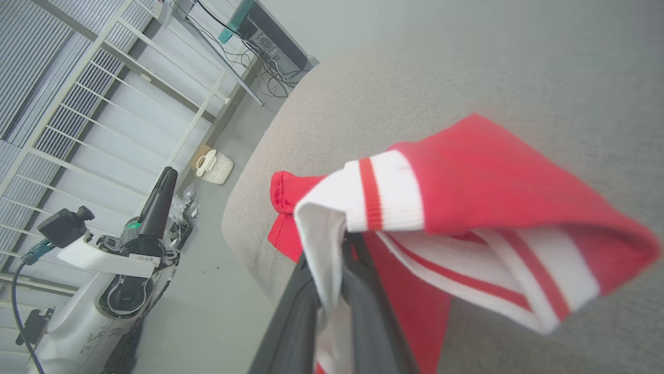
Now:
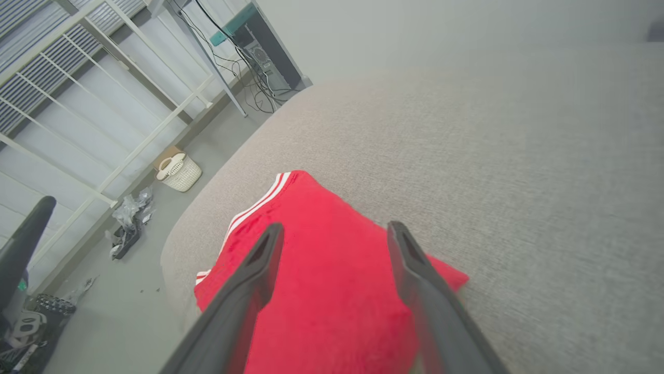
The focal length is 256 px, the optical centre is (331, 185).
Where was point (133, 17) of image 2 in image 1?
[144, 31]
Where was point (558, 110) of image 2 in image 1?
[507, 42]
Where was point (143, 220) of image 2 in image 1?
[192, 215]
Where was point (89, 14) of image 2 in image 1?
[107, 36]
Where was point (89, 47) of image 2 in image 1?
[113, 67]
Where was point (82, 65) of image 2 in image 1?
[111, 85]
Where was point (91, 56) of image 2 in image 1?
[117, 75]
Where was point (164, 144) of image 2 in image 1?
[195, 144]
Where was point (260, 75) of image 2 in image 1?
[268, 62]
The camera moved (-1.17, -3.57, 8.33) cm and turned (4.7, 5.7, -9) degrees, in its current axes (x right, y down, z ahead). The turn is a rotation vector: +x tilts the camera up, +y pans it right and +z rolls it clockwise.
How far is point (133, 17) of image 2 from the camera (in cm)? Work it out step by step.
In image 1: (144, 31)
Lens distortion: too large to triangulate
Depth by eye ≈ 138.4 cm
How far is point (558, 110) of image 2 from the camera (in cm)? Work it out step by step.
In image 1: (507, 42)
Lens distortion: too large to triangulate
Depth by eye ≈ 20.4 cm
